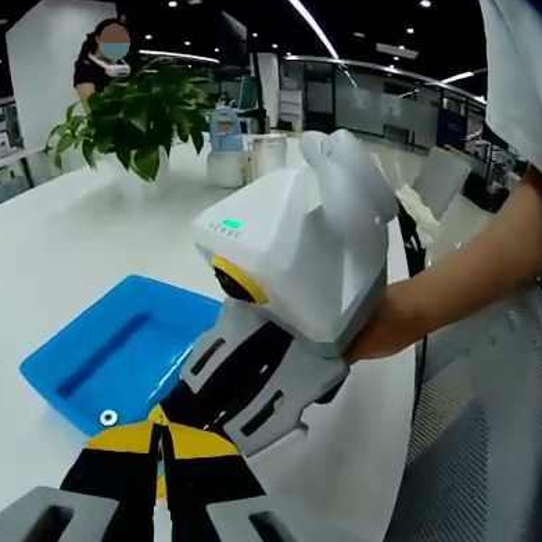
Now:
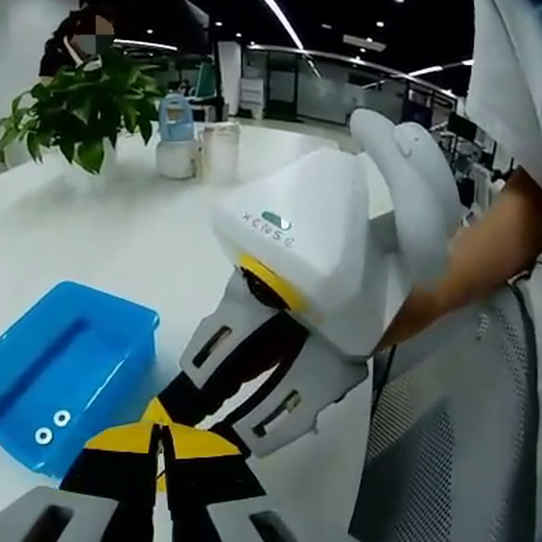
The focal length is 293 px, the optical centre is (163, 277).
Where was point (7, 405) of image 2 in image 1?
[75, 386]
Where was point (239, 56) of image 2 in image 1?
[276, 67]
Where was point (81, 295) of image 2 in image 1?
[149, 288]
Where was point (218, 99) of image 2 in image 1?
[260, 111]
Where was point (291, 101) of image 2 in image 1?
[330, 113]
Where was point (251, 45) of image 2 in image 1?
[287, 55]
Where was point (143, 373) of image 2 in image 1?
hidden
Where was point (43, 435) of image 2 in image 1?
[108, 417]
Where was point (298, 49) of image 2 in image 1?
[333, 58]
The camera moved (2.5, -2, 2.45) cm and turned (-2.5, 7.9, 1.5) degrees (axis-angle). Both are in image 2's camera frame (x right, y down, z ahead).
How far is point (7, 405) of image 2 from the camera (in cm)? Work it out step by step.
Same point in image 1: (75, 386)
Lens distortion: too large to triangulate
Estimated depth ~ 23.4 cm
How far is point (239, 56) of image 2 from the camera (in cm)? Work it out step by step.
Same point in image 1: (276, 67)
Lens distortion: too large to triangulate
Estimated depth ~ 452.7 cm
